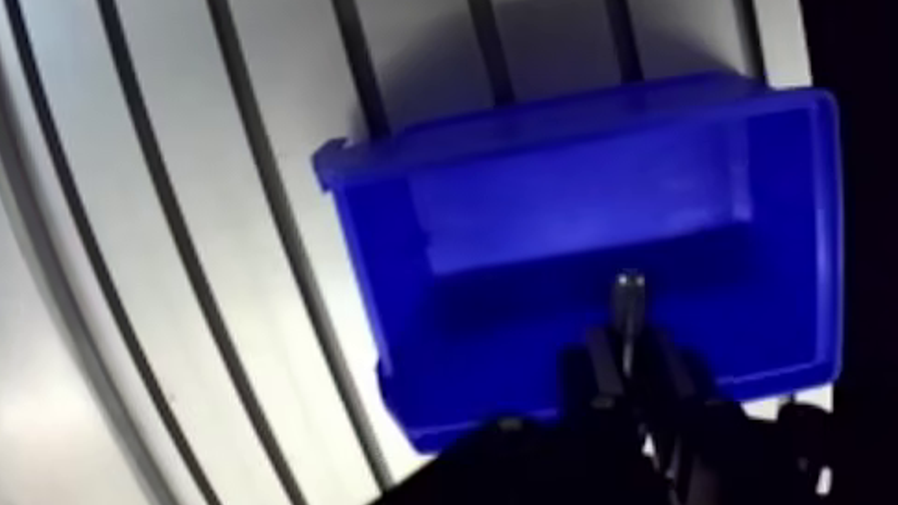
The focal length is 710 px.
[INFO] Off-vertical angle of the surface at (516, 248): 89 deg
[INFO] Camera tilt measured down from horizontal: 69 deg
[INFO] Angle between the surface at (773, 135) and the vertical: 1 deg
